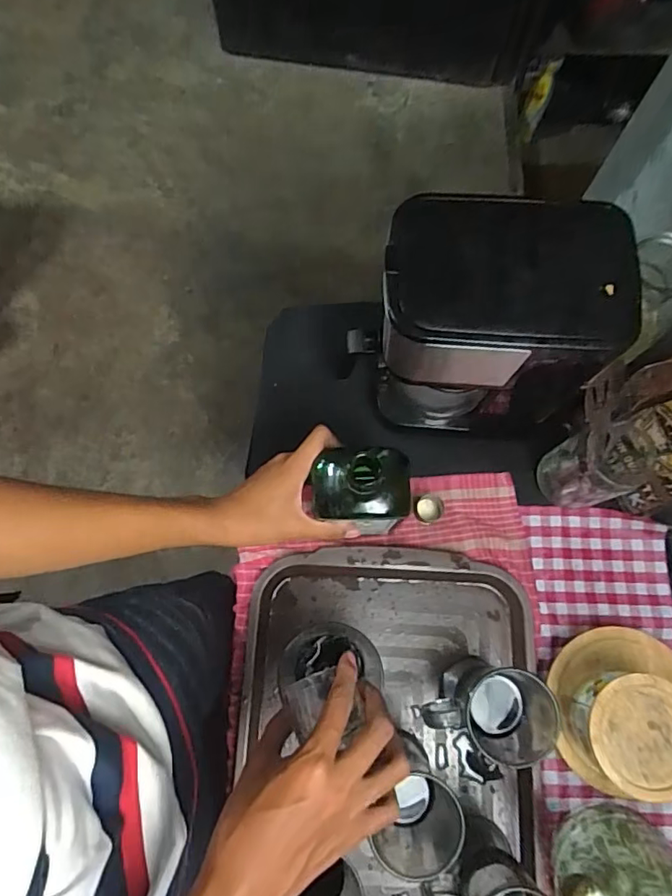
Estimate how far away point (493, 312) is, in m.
0.476
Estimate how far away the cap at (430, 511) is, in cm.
63.8
